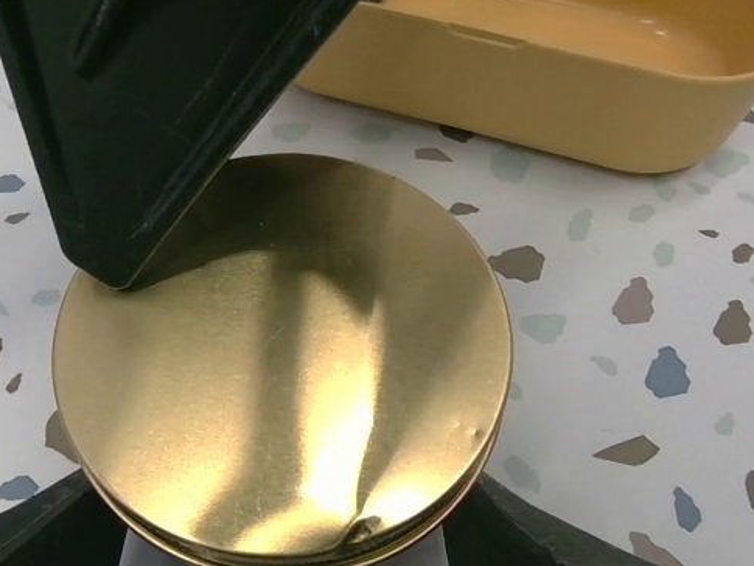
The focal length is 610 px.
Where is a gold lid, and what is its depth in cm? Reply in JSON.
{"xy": [282, 409], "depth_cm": 10.0}
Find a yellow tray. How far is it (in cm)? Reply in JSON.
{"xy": [635, 83], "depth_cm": 18.6}
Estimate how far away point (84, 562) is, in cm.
11.6
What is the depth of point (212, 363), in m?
0.104
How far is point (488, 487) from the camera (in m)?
0.118
